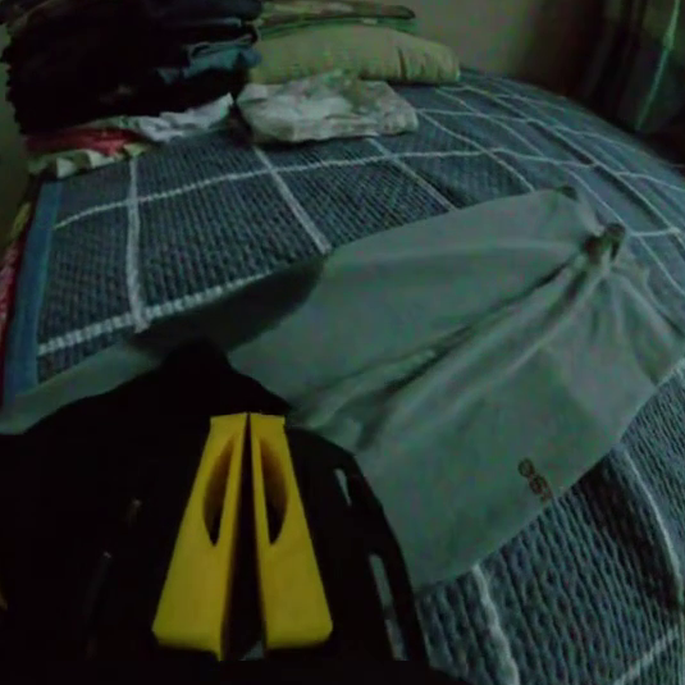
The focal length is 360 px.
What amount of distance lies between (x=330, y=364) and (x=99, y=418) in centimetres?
19.0

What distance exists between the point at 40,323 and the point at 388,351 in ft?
1.15

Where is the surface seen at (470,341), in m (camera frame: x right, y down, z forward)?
(0.111, -0.004, 0.311)

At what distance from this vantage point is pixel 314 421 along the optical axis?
250 millimetres

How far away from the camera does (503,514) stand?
9.23 inches

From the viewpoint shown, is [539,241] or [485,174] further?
[485,174]

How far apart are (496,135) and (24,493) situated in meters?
0.95

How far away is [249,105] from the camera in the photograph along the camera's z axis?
0.61m

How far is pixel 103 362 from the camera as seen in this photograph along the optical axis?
10.49 inches

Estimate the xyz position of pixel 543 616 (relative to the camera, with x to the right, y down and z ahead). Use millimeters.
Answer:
(161, 184, 195)

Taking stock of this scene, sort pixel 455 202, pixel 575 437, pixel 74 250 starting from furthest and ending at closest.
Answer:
pixel 455 202
pixel 74 250
pixel 575 437

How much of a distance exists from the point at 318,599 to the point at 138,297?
1.122 feet

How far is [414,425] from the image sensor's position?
0.27m

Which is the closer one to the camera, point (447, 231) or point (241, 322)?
point (241, 322)

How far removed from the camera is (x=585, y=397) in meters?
0.30

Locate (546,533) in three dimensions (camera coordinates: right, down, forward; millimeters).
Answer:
(165, 134, 234)

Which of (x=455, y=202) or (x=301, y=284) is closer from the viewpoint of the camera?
(x=301, y=284)

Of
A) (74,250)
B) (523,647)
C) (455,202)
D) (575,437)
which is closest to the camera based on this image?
(523,647)

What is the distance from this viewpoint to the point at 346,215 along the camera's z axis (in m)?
0.43

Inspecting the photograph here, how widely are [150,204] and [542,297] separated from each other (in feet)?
1.57

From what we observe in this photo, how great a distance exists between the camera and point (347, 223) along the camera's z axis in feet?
1.37

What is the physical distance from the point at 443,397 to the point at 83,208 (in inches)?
20.62

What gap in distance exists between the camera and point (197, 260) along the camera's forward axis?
14.09 inches
